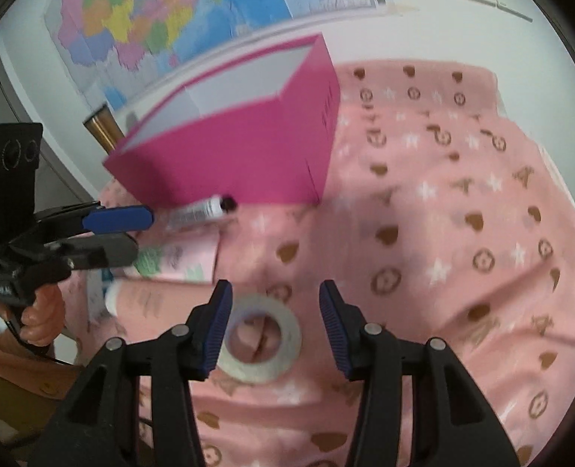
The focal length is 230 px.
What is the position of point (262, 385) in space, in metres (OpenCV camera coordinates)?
(-0.014, 0.095, 0.120)

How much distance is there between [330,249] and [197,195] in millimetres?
160

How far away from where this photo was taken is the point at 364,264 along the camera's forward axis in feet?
0.50

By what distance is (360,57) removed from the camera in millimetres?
266

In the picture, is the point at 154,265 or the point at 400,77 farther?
the point at 400,77

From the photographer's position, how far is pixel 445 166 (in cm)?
17.2

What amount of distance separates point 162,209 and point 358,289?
278 mm

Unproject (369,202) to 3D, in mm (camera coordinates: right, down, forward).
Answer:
(68, -26, 181)

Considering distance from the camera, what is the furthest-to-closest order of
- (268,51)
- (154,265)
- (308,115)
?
(268,51)
(154,265)
(308,115)

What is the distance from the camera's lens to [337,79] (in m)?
0.28

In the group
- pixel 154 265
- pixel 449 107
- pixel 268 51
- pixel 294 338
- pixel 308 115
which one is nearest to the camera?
pixel 294 338

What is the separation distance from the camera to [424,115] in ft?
0.76

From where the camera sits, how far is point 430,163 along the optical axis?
0.590 feet

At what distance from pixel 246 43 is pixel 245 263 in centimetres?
37.1

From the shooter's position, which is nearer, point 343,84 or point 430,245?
point 430,245

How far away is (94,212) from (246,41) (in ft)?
1.20

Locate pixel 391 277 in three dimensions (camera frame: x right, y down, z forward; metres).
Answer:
(0.069, 0.029, 0.139)

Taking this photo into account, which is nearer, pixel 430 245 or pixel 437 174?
pixel 430 245

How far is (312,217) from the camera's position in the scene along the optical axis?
0.632ft

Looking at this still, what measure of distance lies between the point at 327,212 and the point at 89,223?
0.622ft

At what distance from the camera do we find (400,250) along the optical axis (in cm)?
14.8

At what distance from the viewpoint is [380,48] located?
24.1cm

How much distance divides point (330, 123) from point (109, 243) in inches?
9.41
